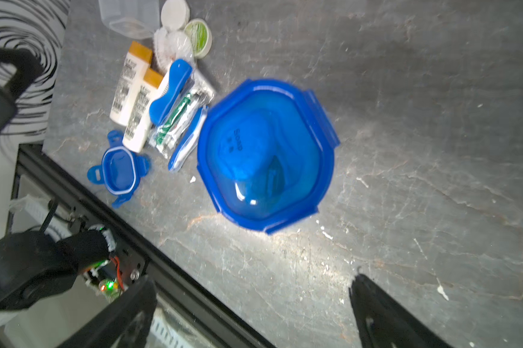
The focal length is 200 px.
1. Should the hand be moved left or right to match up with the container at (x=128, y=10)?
left
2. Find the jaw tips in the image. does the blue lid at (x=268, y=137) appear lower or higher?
higher
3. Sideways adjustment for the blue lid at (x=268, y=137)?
0.8cm to the right
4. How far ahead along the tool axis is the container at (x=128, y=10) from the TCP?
26.3cm
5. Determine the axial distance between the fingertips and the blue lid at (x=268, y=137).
5.1cm
